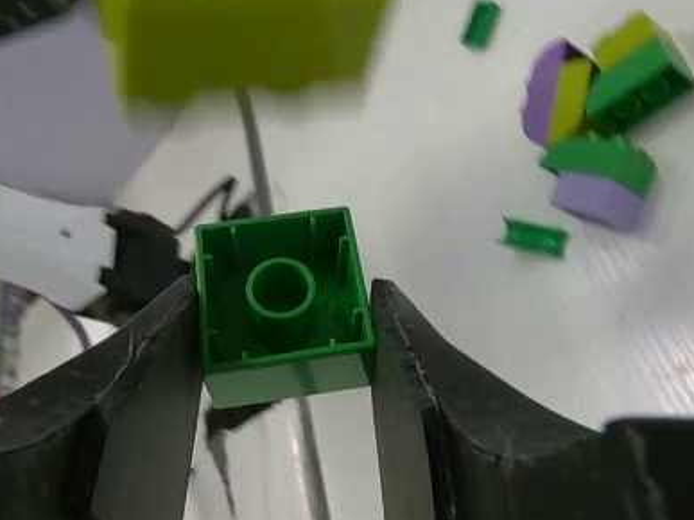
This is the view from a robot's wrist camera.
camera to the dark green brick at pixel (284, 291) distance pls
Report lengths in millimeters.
148 millimeters
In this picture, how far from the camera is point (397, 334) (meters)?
0.110 meters
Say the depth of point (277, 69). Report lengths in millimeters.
77 millimeters
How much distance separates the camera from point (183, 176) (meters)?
0.774 meters
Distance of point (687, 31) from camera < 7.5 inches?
no
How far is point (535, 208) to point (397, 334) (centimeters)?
32.6 centimeters
